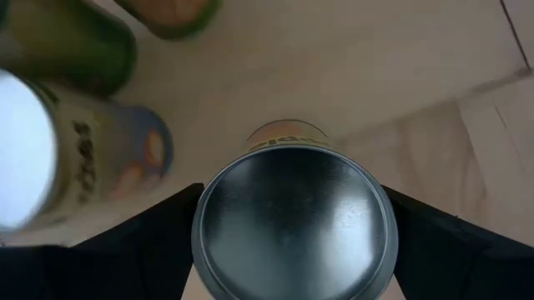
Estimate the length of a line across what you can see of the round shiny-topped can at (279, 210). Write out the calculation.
Physical size ≈ 6.2 cm
Edge pixels: (197, 210), (391, 210)
Size in the image = 391 − 197 = 194 px
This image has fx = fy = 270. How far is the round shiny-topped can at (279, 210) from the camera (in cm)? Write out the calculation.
Depth = focal length × physical size ÷ size in the image = 270 × 6.2 ÷ 194 = 8.6 cm
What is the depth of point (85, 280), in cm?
4.3
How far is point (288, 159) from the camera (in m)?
0.088
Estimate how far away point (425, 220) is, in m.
0.075
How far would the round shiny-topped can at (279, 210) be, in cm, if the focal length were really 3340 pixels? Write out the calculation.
Depth = focal length × physical size ÷ size in the image = 3340 × 6.2 ÷ 194 = 106.7 cm
